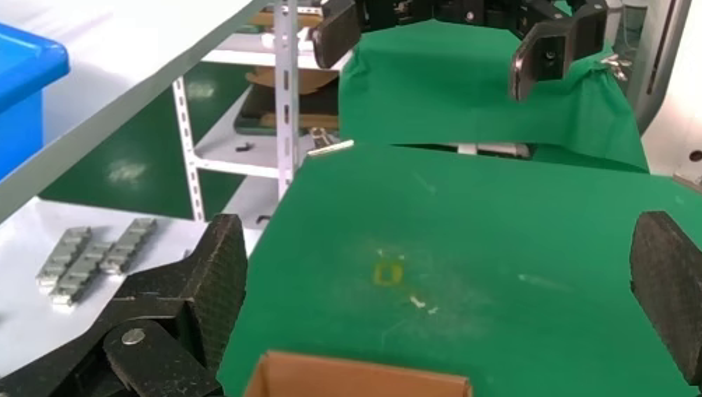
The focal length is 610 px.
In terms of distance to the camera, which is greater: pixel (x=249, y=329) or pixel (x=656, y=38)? Looks like pixel (x=656, y=38).
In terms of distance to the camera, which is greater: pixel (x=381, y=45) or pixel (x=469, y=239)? Looks like pixel (x=381, y=45).
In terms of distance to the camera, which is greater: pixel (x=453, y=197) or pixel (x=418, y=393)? Looks like pixel (x=453, y=197).
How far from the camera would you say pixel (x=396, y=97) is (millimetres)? Looks like 1368 mm.
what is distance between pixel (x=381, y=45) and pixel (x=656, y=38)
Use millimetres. About 966 mm.
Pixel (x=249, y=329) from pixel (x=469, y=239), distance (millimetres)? It's about 282 mm.
